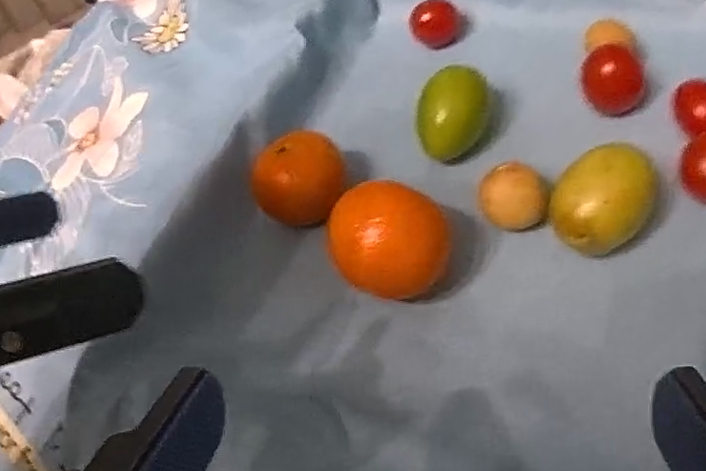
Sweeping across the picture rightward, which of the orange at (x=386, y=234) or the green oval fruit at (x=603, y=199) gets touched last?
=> the green oval fruit
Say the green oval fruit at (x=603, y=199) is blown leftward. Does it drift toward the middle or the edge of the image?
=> the middle
